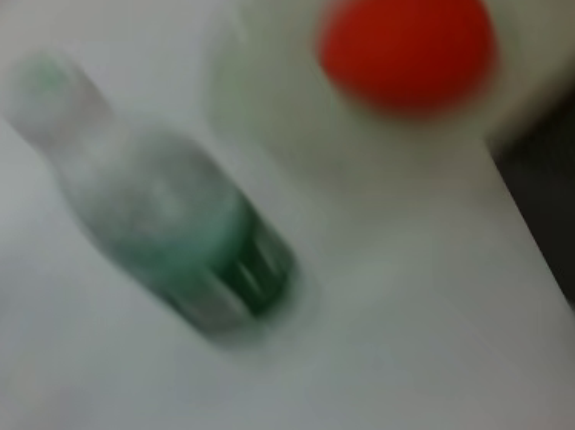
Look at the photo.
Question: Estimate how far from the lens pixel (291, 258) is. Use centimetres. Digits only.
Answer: 41.2

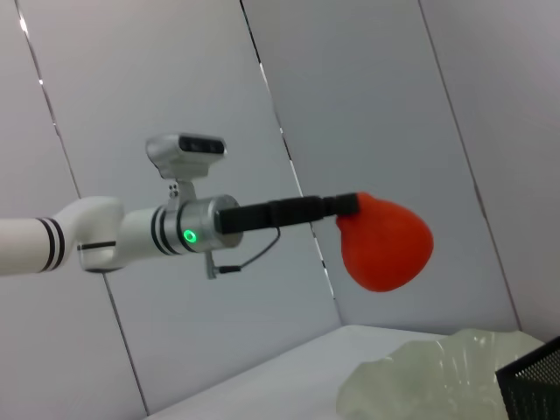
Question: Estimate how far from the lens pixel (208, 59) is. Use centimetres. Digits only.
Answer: 100.3

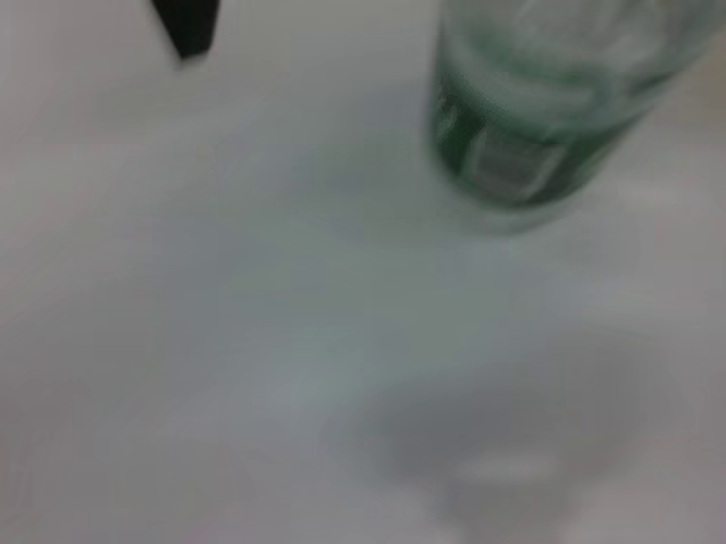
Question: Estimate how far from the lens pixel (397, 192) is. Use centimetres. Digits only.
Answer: 24.1

